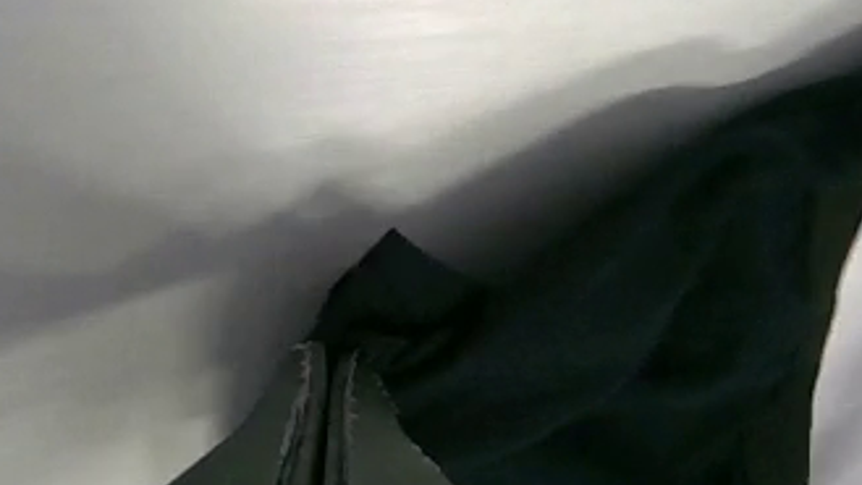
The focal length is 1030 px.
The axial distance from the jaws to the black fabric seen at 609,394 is 34 millimetres.
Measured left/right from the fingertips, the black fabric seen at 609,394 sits 54 millimetres to the right.
